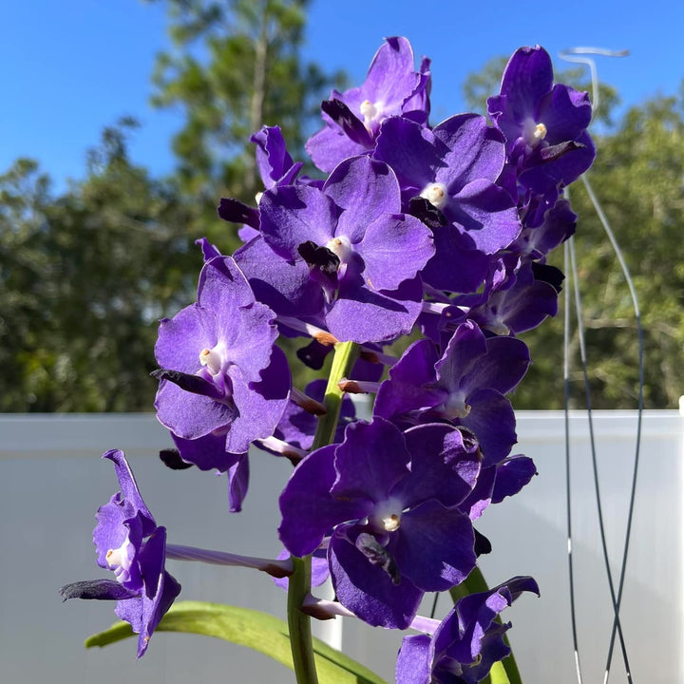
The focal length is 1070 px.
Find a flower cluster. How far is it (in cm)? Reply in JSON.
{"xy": [370, 294], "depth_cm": 32.9}
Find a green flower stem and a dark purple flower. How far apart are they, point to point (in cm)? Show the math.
Green flower stem: at (305, 564), depth ≈ 33.5 cm
Dark purple flower: at (130, 560), depth ≈ 32.6 cm
Offset across the image ≈ 5.3 cm
Depth offset = 33.5 - 32.6 = 0.9 cm
Total distance = √(offset across the image² + depth offset²) = √(5.3² + 0.9²) = 5.4 cm
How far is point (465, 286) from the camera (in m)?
0.339
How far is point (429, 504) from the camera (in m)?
0.315
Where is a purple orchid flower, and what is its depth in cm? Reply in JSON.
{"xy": [386, 515], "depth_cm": 31.4}
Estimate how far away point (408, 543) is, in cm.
31.9
